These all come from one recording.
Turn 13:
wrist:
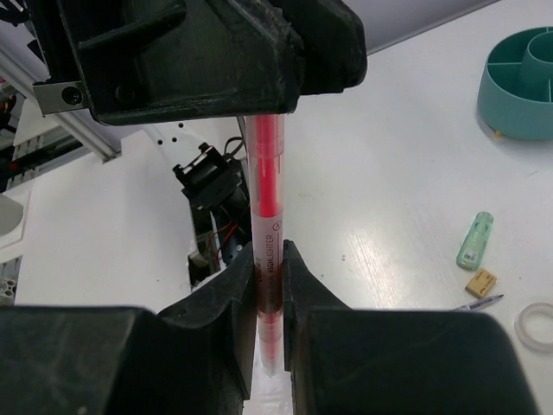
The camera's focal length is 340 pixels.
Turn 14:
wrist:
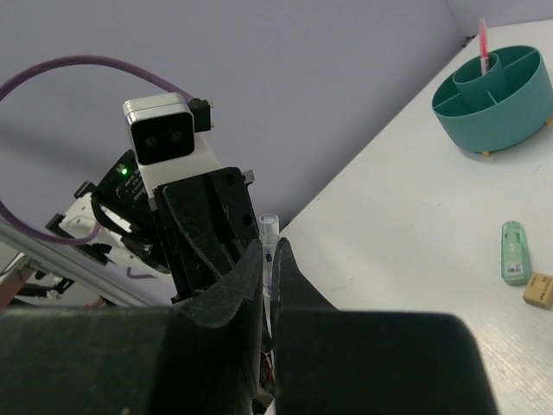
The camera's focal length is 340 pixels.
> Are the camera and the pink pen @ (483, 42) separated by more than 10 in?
Yes.
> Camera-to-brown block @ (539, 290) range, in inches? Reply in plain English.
It's 13.8 in away.
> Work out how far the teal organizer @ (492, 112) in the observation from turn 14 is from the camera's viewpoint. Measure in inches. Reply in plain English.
That's 18.0 in.
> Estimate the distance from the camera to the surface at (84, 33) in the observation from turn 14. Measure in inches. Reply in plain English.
About 23.4 in.
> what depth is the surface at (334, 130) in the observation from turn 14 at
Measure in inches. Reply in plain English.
The depth is 32.3 in.
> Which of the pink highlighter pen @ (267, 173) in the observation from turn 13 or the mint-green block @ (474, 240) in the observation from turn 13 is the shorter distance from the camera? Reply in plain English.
the pink highlighter pen
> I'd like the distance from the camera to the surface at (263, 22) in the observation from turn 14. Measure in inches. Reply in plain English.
Somewhere near 27.1 in.
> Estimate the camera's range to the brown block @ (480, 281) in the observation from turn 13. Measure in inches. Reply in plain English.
Looks like 16.6 in.
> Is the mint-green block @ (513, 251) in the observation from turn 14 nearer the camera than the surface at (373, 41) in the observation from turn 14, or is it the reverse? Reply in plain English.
The mint-green block @ (513, 251) in the observation from turn 14 is nearer.
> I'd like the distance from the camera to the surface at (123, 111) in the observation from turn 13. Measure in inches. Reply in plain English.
I'd estimate 4.1 in.
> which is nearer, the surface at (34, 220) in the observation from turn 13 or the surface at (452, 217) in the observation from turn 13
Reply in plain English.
The surface at (452, 217) in the observation from turn 13, it seems.
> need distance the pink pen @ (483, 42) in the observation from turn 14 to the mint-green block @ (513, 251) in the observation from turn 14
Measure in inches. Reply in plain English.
Approximately 12.1 in.
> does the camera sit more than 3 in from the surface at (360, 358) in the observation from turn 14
No.
